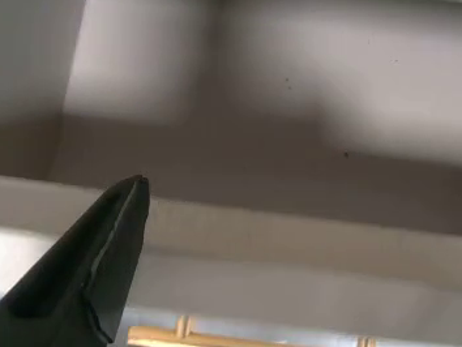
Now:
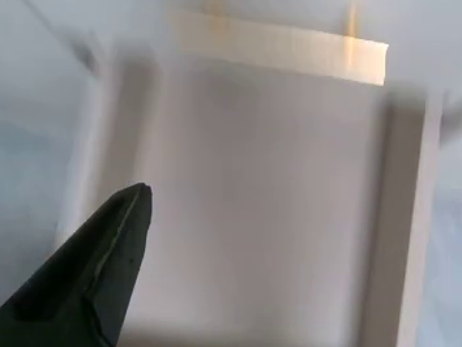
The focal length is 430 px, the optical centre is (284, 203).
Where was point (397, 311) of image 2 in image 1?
out of view
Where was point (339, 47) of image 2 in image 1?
out of view
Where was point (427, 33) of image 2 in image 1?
out of view
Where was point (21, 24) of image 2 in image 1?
out of view
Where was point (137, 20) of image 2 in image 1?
out of view
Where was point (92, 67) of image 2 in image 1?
out of view
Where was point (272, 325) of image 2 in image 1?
out of view
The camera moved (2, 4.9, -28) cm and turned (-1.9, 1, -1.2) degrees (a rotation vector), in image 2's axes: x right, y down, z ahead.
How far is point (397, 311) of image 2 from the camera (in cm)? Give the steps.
In image 1: out of view, so can't triangulate
Estimated depth ≈ 45.3 cm
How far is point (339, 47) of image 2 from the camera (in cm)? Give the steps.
In image 1: out of view, so can't triangulate
Estimated depth ≈ 31.7 cm
